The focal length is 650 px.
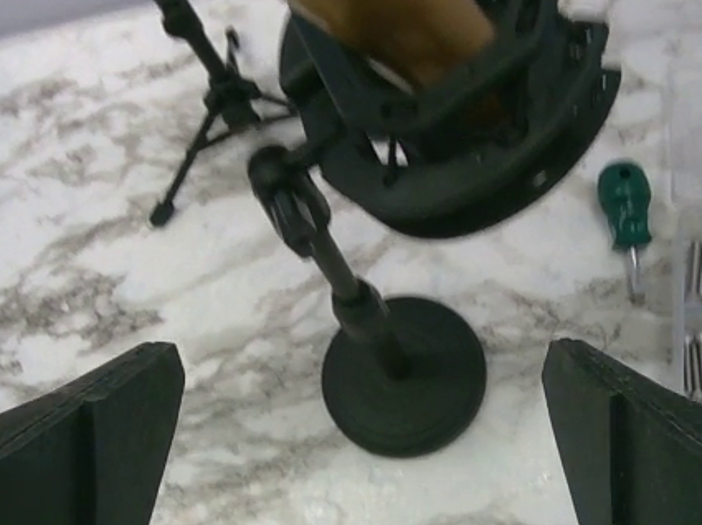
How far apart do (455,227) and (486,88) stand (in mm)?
41

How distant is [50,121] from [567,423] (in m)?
0.610

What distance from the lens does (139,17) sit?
0.650 meters

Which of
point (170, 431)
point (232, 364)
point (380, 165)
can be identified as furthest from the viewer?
point (232, 364)

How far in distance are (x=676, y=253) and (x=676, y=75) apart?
14.9cm

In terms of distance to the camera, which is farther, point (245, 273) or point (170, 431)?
point (245, 273)

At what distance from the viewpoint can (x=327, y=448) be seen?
429mm

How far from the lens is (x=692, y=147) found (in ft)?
1.470

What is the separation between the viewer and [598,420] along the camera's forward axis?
113mm

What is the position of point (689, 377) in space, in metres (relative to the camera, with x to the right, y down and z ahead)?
(0.209, 0.071, 0.385)

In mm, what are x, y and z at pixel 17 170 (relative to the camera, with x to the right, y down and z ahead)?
(-303, -83, 605)

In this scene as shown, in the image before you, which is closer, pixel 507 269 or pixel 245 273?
pixel 507 269

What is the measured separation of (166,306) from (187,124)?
0.170 metres

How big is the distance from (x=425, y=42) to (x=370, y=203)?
0.147 feet

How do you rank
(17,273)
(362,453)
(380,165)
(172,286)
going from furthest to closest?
(17,273) → (172,286) → (362,453) → (380,165)

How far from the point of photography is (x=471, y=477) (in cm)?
39.8

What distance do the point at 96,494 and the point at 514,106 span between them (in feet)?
0.411

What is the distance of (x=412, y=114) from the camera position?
0.161 meters

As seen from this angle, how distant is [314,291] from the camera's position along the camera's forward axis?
0.479m

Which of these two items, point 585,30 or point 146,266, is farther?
point 146,266

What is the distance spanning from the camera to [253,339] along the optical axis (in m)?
0.475

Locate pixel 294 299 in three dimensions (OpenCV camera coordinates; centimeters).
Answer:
(-4.1, 2.7, 48.0)

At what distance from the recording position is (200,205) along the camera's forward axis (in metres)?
0.536
